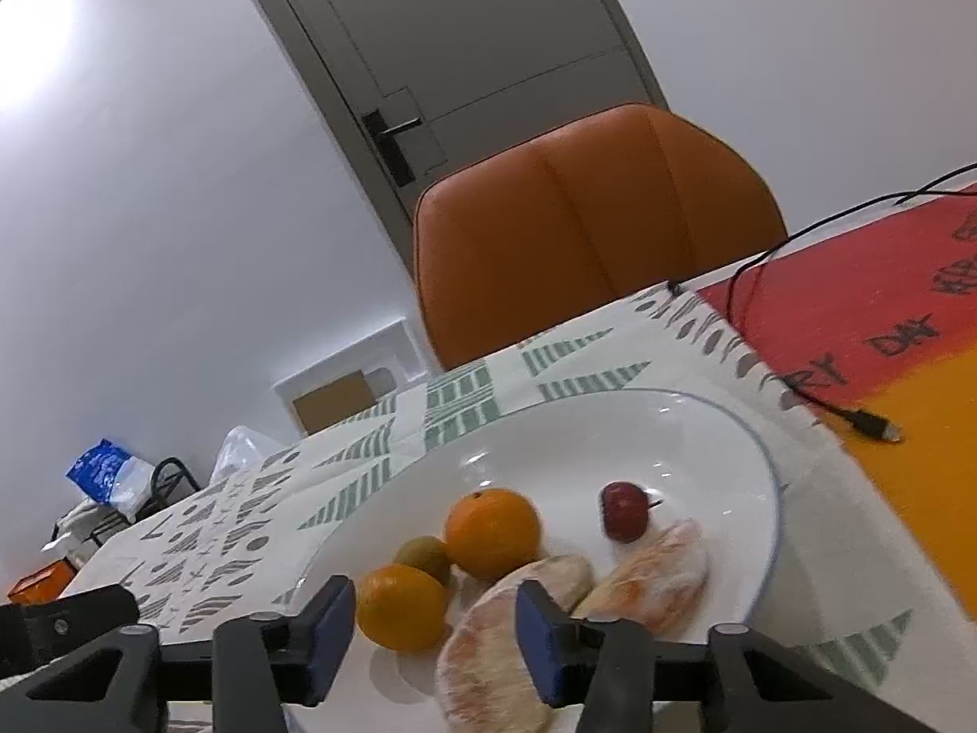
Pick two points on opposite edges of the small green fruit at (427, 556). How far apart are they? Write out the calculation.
Physical size: about 2.3 cm
Edge pixels: (402, 545), (450, 566)
Size in the image = sqrt((450 - 402)^2 + (566 - 545)^2) = 52 px
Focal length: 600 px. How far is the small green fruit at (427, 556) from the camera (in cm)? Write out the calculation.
Distance from the camera = focal length * physical size / size in the image = 600 * 2.3 / 52 = 26.5 cm
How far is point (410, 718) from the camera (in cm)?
20.3
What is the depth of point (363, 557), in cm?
28.3
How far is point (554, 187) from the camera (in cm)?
71.0
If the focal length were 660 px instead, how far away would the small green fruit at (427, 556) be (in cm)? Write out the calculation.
Distance from the camera = focal length * physical size / size in the image = 660 * 2.3 / 52 = 29.2 cm
